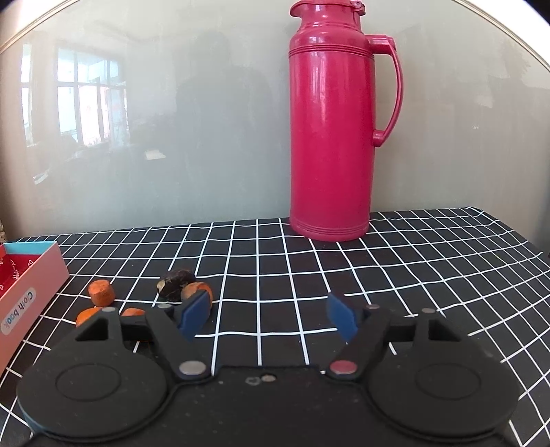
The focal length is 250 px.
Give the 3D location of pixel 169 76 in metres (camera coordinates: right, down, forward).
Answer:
(-0.175, -0.274, 0.362)

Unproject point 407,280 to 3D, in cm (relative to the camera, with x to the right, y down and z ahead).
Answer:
(16.7, 5.7, 27.6)

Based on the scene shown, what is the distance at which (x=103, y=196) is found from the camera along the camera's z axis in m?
0.442

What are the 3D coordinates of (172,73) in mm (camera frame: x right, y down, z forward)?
(-169, -279, 361)

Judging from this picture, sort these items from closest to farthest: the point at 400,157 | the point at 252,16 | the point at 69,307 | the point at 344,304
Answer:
1. the point at 344,304
2. the point at 69,307
3. the point at 252,16
4. the point at 400,157

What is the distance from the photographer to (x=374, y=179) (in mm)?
464

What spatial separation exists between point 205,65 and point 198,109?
0.268 feet

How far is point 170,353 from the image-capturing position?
2.38 inches

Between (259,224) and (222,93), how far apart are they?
0.236m

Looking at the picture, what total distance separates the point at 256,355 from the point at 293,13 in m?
0.451

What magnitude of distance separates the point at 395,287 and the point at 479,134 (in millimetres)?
488

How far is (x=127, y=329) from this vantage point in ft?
0.255

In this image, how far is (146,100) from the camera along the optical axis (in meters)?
0.376

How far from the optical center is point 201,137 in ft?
1.360

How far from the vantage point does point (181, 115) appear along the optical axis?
1.299 feet

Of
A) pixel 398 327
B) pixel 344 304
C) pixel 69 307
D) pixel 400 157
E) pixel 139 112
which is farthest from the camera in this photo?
pixel 400 157

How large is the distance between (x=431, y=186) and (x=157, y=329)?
0.573 meters

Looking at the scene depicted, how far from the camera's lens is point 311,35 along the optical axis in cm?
26.3

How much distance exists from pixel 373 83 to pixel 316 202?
197 mm

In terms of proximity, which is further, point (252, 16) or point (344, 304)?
point (252, 16)

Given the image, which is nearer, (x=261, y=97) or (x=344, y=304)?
(x=344, y=304)

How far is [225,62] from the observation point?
1.186 feet

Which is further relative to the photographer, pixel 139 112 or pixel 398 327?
pixel 139 112
